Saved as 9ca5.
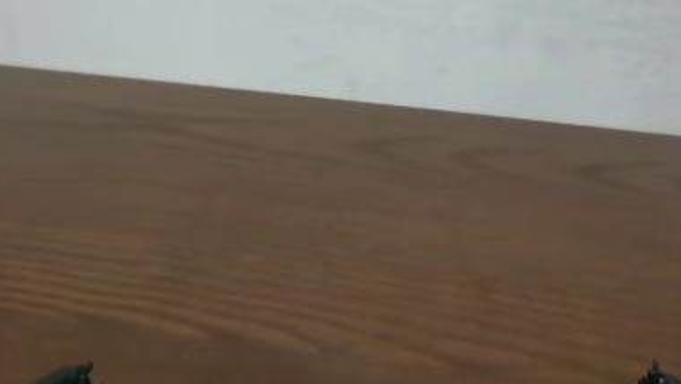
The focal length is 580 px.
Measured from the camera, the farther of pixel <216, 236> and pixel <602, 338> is pixel <216, 236>.
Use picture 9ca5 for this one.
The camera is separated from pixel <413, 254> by 40.2 centimetres.
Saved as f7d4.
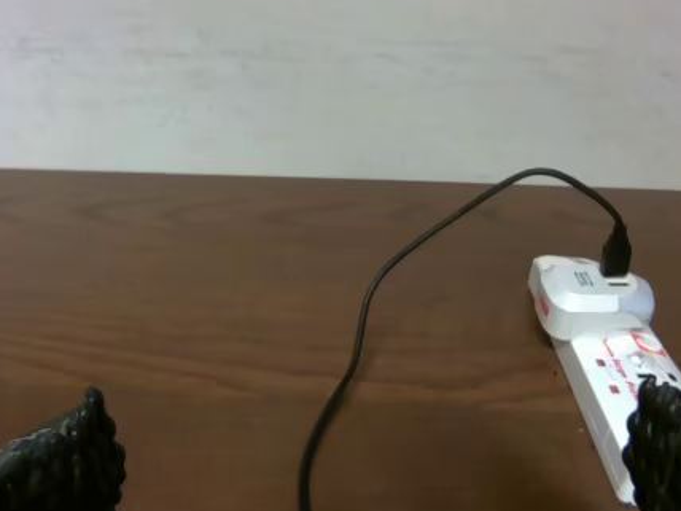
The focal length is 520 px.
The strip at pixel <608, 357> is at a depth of 31.3 centimetres.
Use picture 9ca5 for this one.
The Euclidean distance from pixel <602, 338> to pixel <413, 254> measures 13.2 centimetres.
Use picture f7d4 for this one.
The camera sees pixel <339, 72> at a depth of 56.6 centimetres.
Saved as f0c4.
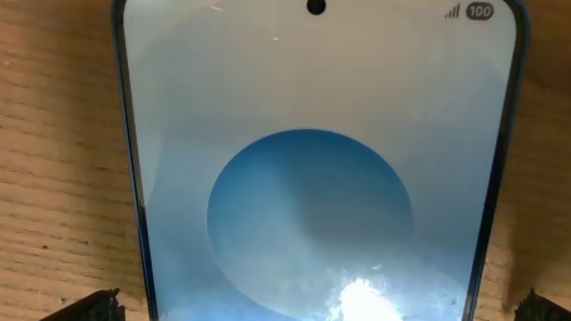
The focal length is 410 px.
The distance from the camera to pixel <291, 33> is 7.5 centimetres.
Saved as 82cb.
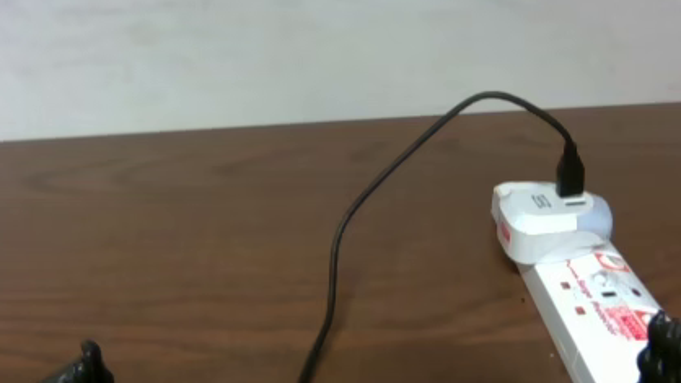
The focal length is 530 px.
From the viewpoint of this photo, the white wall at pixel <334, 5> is 54.8 centimetres away.
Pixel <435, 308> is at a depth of 34.1 centimetres.
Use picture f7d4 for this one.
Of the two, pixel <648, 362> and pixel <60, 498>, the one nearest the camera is pixel <60, 498>.
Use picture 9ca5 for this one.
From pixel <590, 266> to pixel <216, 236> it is 26.3 centimetres.
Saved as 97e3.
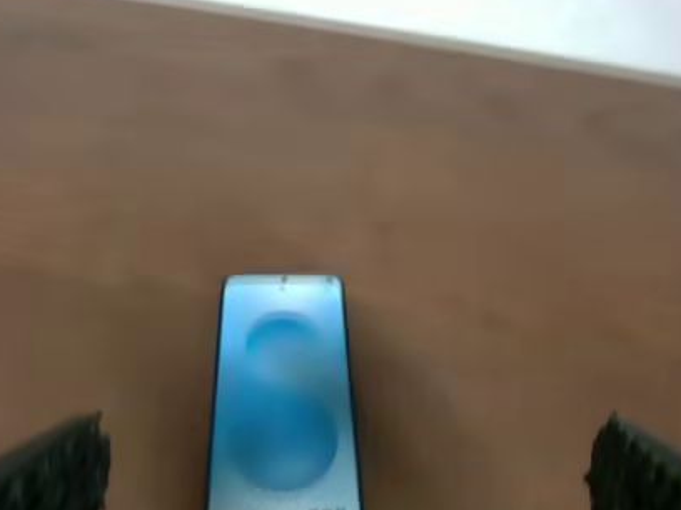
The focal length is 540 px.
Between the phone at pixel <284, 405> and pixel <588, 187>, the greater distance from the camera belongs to pixel <588, 187>.
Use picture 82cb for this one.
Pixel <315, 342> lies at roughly 32.2 centimetres from the camera.
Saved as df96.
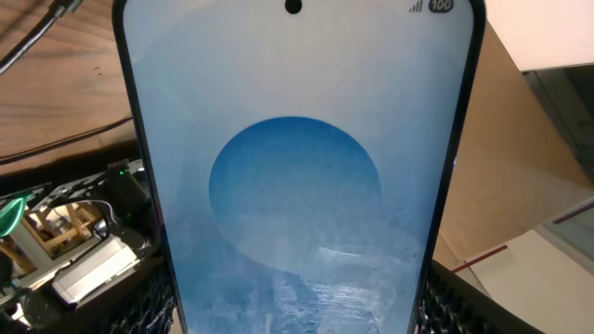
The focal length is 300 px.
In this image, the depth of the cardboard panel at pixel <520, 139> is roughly 82.3 centimetres.
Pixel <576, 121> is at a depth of 80.7 centimetres.
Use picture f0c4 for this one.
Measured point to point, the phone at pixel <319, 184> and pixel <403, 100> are 2.3 centimetres apart.
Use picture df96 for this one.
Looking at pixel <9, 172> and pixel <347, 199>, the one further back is pixel <9, 172>.
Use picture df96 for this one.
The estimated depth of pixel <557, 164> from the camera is 81.5 centimetres.
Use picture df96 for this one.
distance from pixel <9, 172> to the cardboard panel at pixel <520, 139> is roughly 104.7 centimetres
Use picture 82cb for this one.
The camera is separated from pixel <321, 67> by 58.1 centimetres.
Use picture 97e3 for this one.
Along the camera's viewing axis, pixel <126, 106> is 43.8 centimetres out.
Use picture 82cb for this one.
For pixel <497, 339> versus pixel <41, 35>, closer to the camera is pixel <497, 339>.
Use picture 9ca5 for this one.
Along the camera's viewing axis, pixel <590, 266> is 39.8 centimetres out.
